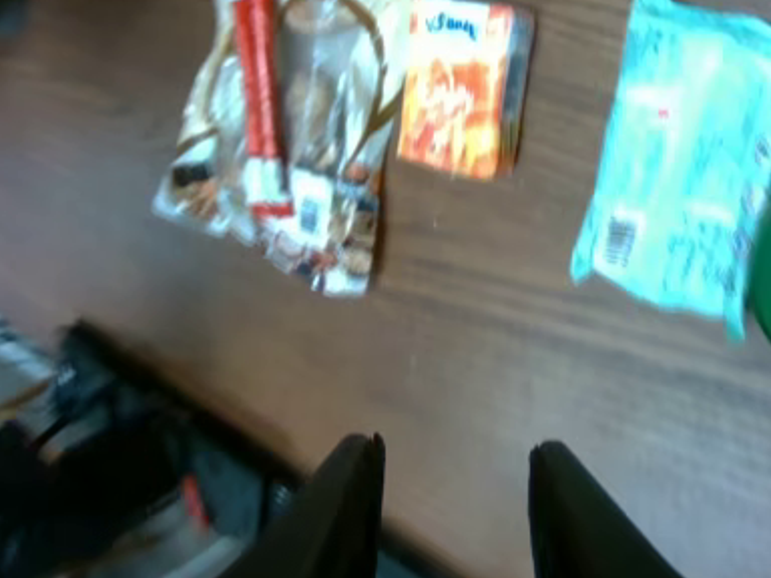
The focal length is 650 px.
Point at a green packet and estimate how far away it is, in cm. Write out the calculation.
Pixel: (717, 81)
Endpoints: (644, 300), (737, 15)
Size in pixels = √((737 − 644)² + (300 − 15)²) = 300 px
Physical size ≈ 11.6 cm
Depth = focal length × physical size / size in pixels = 650 × 11.6 / 300 = 25.1 cm
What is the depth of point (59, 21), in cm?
47.6
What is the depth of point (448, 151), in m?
0.300
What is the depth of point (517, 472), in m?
0.348
